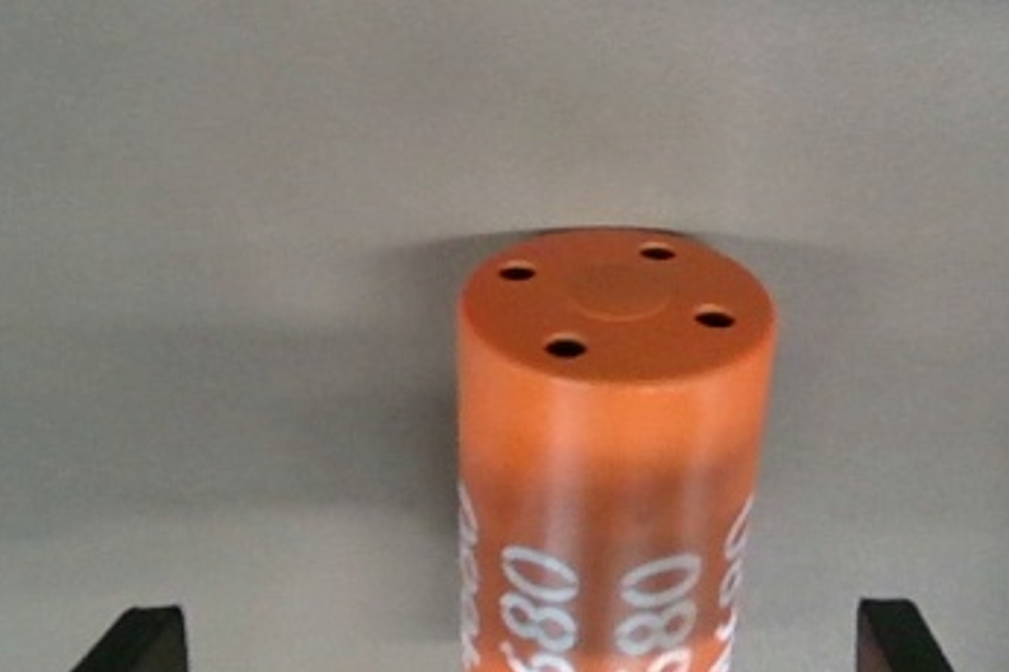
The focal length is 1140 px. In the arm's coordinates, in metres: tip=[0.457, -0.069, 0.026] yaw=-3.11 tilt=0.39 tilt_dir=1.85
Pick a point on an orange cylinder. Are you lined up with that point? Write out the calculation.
Orange cylinder: pixel (612, 346)
Where the gripper would land: (528, 627)
Error right in the image: about 0.013 m
Error up in the image: about 0.044 m
Image right, in the arm's axes = (cos(yaw), sin(yaw)) = (cos(-3.11), sin(-3.11)) = (-1.000, -0.032)
Image up, in the arm's axes = (-sin(yaw), cos(yaw)) = (0.032, -1.000)
Move = error right * image right + error up * image up = 0.013 * (-1.000, -0.032) + 0.044 * (0.032, -1.000) = (-0.012, -0.044) m
Target = tip + move = (0.457, -0.069) + (-0.012, -0.044) = (0.445, -0.113) m
Distance to move = sqrt((-0.012)^2 + (-0.044)^2) = 0.046 m
Lined up (within 0.02 m)? 0.046 >= 0.02, so no
